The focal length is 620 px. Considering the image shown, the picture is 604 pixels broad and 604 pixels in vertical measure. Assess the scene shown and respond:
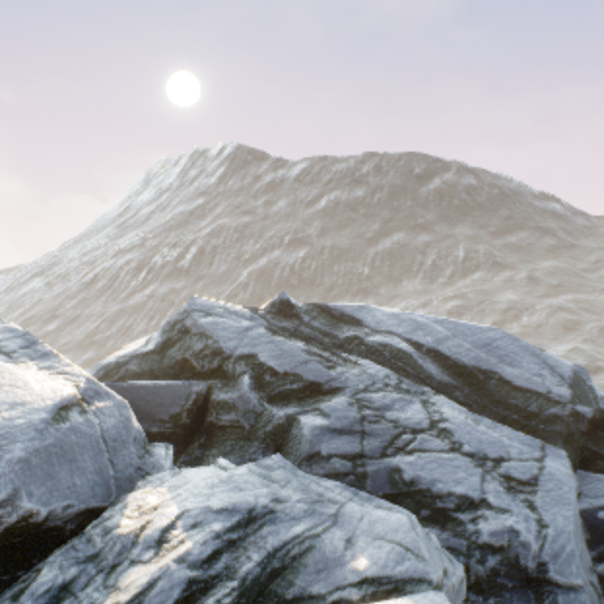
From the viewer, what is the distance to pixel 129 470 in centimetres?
1078

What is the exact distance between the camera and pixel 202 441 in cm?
1574

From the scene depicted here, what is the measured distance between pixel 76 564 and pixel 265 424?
6650mm

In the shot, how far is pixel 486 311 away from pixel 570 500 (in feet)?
188

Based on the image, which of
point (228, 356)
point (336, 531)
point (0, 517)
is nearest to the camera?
point (0, 517)

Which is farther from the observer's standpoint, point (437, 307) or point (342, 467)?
point (437, 307)

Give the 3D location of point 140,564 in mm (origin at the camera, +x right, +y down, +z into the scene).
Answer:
(-2181, 3574, 8198)

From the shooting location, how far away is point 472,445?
1373 cm

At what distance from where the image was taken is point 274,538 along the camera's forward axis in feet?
28.8

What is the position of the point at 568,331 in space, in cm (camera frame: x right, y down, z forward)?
(2548, 308, 6010)

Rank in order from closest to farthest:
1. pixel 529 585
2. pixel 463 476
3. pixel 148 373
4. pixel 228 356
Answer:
1. pixel 529 585
2. pixel 463 476
3. pixel 228 356
4. pixel 148 373

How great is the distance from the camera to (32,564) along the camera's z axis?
854 cm

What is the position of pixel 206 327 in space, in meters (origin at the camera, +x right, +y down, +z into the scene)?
(-2.63, 0.77, 17.01)

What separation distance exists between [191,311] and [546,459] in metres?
9.96

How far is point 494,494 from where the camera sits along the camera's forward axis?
12339 mm

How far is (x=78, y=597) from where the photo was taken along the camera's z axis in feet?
25.7

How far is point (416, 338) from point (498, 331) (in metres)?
3.43

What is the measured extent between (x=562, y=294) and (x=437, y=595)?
72339mm

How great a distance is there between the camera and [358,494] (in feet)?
34.3

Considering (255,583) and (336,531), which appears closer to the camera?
(255,583)

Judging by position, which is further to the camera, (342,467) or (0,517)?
(342,467)

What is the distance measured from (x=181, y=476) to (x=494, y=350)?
11.3 m

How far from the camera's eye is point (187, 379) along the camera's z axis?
16997 millimetres
